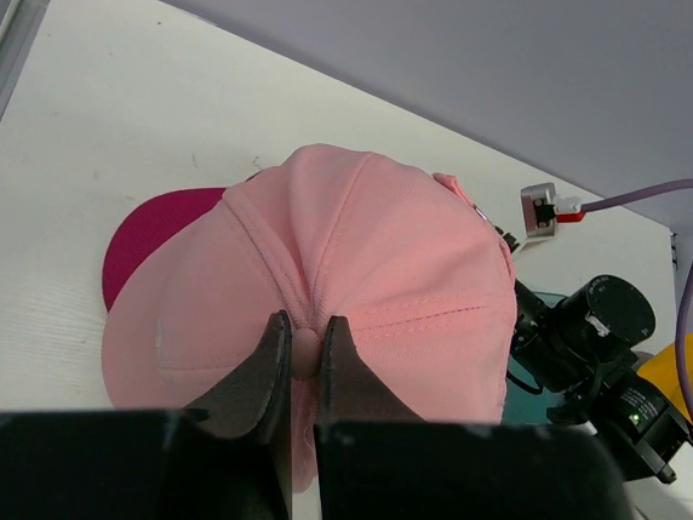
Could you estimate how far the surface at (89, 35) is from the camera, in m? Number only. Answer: 0.537
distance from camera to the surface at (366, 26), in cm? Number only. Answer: 58.7
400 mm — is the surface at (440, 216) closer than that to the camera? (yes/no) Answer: Yes
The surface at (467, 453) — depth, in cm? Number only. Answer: 3.1
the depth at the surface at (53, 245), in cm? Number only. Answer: 47.4
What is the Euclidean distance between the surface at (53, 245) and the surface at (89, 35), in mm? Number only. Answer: 250
